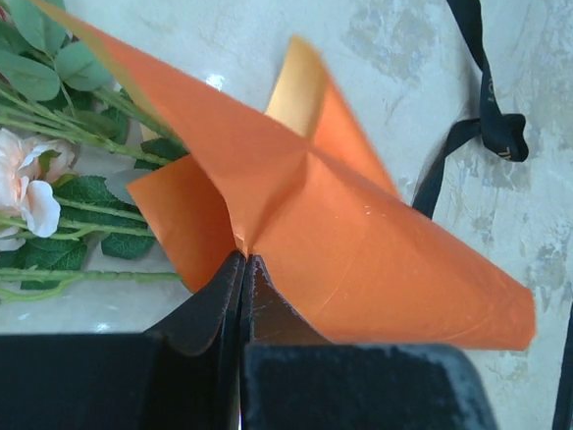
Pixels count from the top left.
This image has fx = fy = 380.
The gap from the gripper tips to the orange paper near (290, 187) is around 46mm.
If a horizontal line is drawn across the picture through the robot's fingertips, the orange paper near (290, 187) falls above it.
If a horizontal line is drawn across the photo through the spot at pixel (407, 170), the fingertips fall below it.
